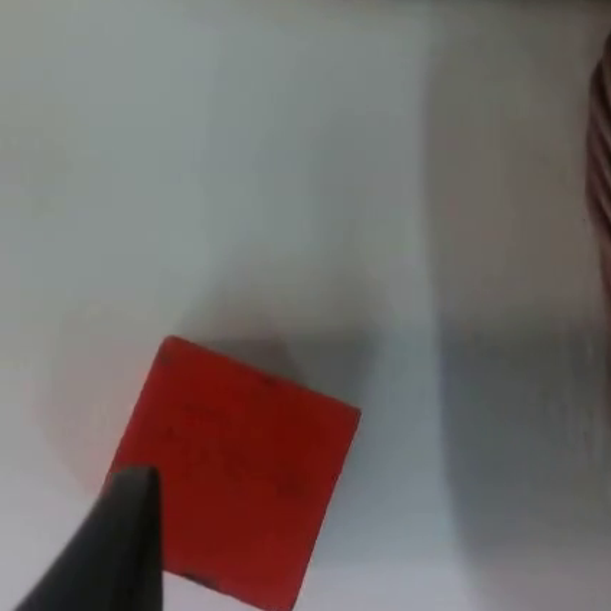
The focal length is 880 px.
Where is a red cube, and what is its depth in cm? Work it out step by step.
Position in the image: (247, 446)
Edge pixels: (186, 577), (266, 375)
Span in the image = sqrt((266 - 186)^2 + (577 - 375)^2) = 217 px
Physical span: about 4.8 cm
Depth = focal length * physical span / span in the image = 880 * 4.8 / 217 = 19.5 cm
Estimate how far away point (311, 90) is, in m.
0.259
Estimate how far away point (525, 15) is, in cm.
26.4
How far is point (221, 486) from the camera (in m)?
0.198
